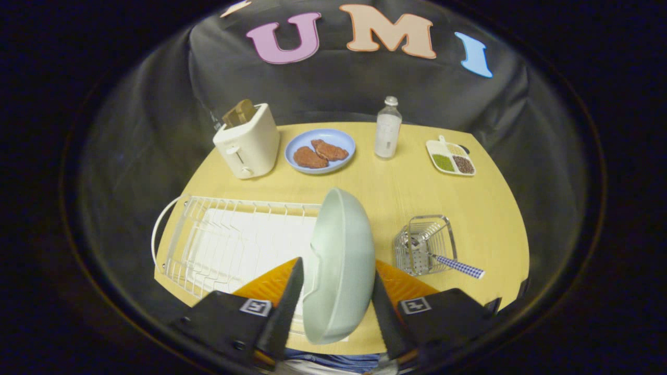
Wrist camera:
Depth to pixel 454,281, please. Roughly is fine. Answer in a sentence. Its depth is about 251 mm.
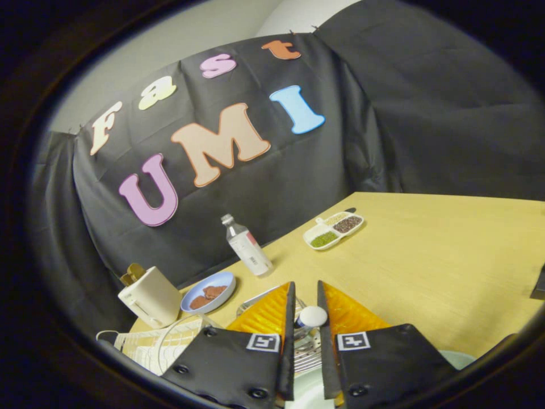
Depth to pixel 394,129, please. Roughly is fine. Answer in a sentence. Its depth is about 713 mm.
